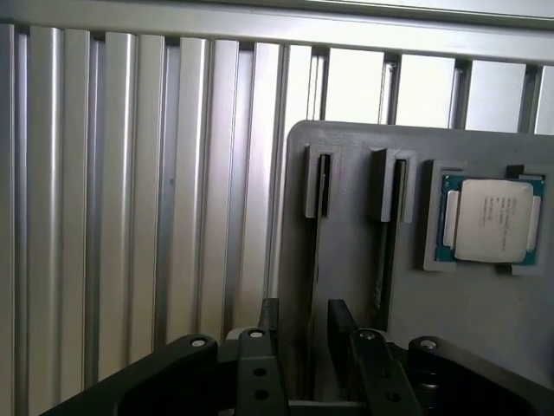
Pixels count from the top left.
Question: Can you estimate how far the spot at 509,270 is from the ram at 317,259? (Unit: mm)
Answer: It's about 104 millimetres.

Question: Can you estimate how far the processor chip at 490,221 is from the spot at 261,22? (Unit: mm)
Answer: It's about 159 millimetres.

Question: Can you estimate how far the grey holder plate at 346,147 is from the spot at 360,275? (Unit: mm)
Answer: It's about 70 millimetres.

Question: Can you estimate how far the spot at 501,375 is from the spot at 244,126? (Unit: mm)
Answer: It's about 157 millimetres.

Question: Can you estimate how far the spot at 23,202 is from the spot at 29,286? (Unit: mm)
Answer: It's about 48 millimetres.

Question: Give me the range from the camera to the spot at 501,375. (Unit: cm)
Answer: The camera is 8.4 centimetres from the spot at 501,375.

